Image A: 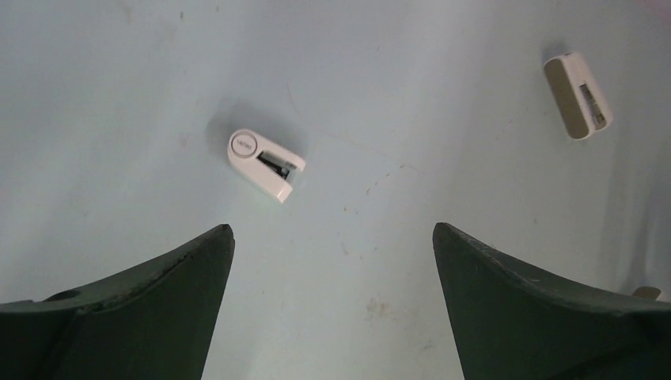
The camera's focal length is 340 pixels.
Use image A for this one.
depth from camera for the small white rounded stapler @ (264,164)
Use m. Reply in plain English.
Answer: The camera's distance to the small white rounded stapler @ (264,164) comes out to 0.285 m.
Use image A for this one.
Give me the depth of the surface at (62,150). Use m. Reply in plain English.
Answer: The z-distance from the camera to the surface at (62,150) is 0.261 m.
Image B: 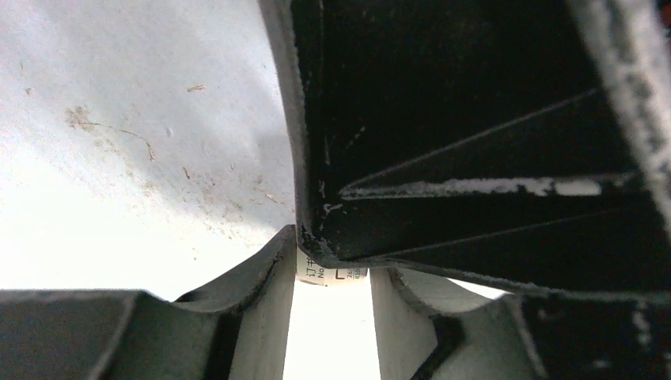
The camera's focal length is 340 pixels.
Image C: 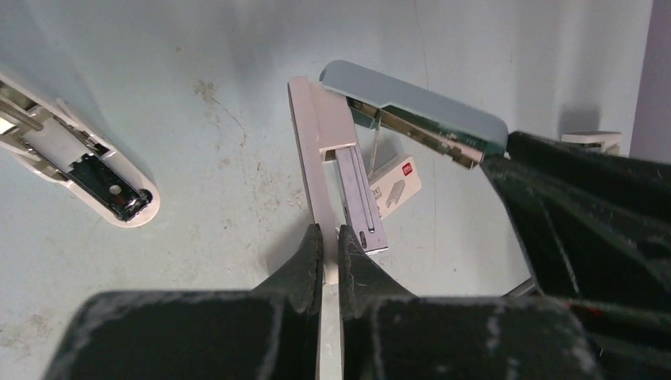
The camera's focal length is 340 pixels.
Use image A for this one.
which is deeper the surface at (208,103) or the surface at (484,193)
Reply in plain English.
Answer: Of the surface at (208,103) and the surface at (484,193), the one sitting further away is the surface at (484,193).
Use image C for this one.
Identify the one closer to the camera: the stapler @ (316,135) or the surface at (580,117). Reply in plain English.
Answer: Out of the stapler @ (316,135) and the surface at (580,117), closest to the camera is the stapler @ (316,135).
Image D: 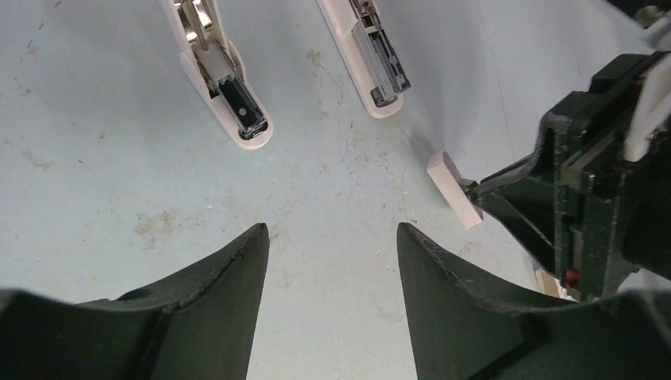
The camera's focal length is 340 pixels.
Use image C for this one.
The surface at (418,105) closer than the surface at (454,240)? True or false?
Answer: True.
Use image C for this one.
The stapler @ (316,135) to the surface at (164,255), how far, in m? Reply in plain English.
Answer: The actual distance between the stapler @ (316,135) and the surface at (164,255) is close to 0.112 m.
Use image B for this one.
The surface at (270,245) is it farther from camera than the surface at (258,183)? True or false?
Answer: False.
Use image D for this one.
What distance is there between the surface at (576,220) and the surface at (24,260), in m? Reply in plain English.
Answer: The distance of the surface at (576,220) from the surface at (24,260) is about 0.260 m.
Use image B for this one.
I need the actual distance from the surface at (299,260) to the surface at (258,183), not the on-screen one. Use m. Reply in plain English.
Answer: Measured in 3D, the distance from the surface at (299,260) to the surface at (258,183) is 0.038 m.
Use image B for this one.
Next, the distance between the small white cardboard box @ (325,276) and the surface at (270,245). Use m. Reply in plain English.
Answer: The vector from the small white cardboard box @ (325,276) to the surface at (270,245) has a length of 0.028 m.
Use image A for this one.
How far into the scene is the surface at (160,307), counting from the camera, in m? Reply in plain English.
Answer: Seen from the camera, the surface at (160,307) lies at a depth of 0.088 m.
